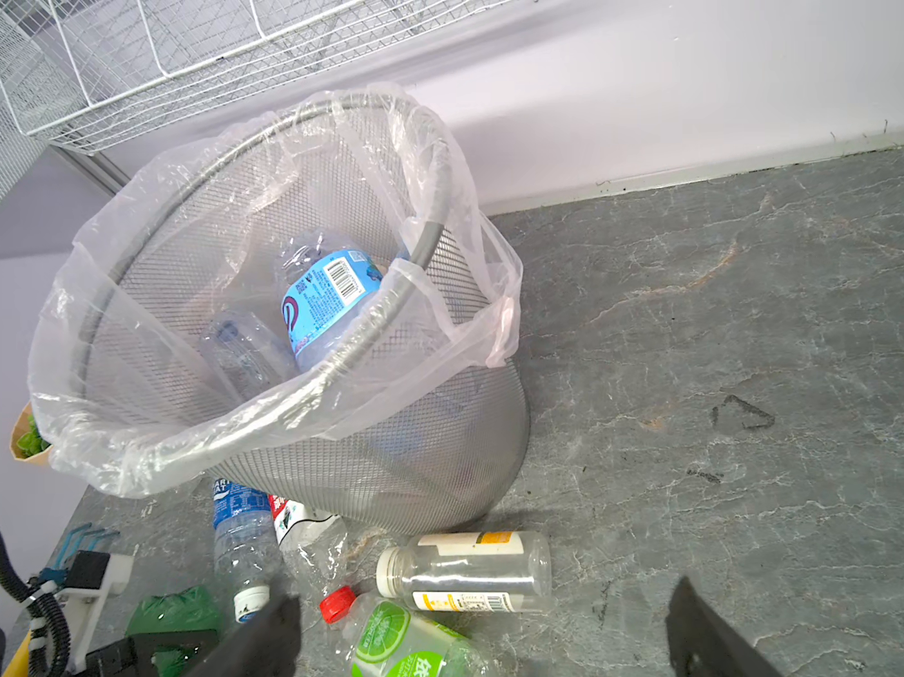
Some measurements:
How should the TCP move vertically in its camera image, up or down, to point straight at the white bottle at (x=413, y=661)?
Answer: down
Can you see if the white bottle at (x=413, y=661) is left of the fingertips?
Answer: Yes
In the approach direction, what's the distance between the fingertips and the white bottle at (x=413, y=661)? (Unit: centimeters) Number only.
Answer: 14.2
